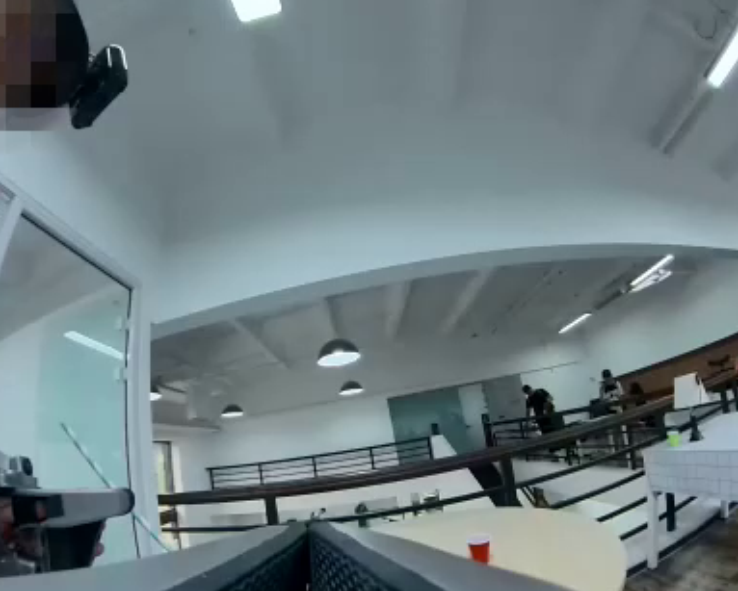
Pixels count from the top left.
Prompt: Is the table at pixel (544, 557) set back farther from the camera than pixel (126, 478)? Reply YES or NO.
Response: NO

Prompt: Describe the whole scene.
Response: This is a tilted, wide-angle view of a bright, white-walled indoor space with an upper level, dark railings, and dome-shaped hanging lamps. A pale round table with a red cup stands near the bottom, and a white tiled counter or table is on the right. A few people are in the background near the railing, and a glass door or panel is on the left.

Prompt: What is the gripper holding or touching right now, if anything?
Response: Nothing that can be seen.

